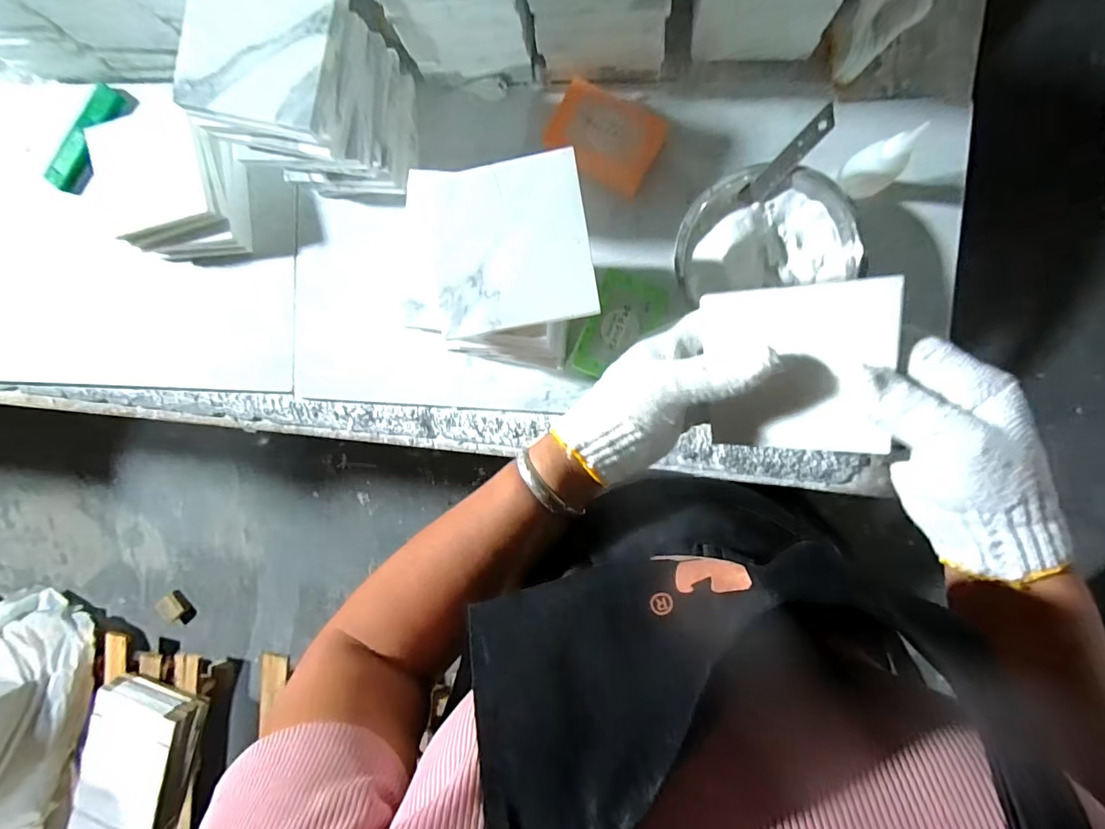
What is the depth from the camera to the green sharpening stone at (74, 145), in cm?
45.4
